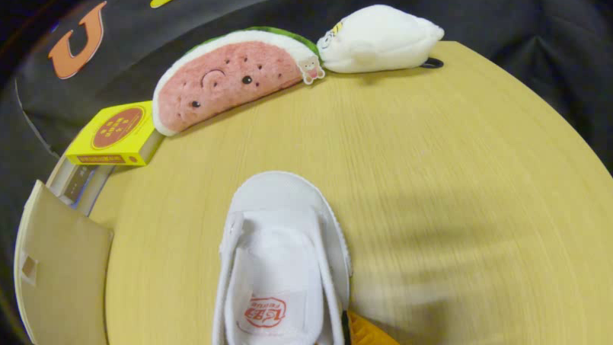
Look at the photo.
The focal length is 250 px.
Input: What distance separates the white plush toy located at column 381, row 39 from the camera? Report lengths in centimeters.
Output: 28.1cm
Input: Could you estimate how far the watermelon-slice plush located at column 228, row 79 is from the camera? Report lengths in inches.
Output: 13.2in
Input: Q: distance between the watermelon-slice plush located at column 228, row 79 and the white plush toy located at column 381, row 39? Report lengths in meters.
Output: 0.225m
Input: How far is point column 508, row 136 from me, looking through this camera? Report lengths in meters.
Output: 0.207m
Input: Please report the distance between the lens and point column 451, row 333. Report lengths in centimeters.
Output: 10.6cm
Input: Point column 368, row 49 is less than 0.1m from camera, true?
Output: no
